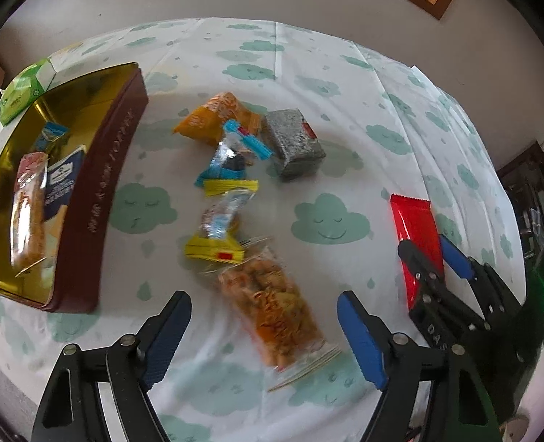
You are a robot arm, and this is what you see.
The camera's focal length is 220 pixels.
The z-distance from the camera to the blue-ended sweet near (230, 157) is 6.1 in.
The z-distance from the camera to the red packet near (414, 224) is 7.0 in.
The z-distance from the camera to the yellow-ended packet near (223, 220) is 5.2 in.
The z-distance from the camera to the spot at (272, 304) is 4.9 in.
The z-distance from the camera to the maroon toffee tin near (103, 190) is 5.3 in.
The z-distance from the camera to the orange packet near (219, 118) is 6.4 in.
